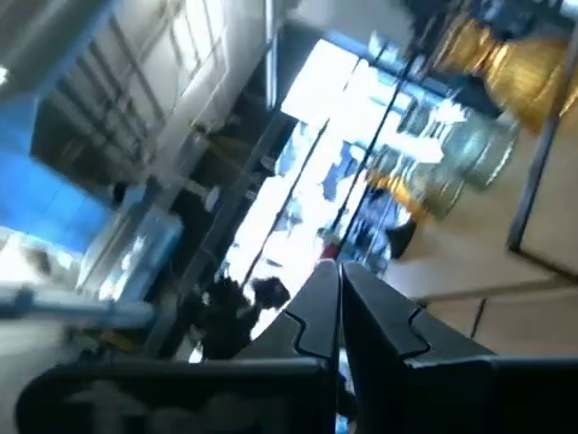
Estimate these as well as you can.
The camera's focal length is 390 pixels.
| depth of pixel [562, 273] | 0.18 m |
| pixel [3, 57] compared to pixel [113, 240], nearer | pixel [3, 57] |
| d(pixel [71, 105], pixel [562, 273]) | 3.17 m |
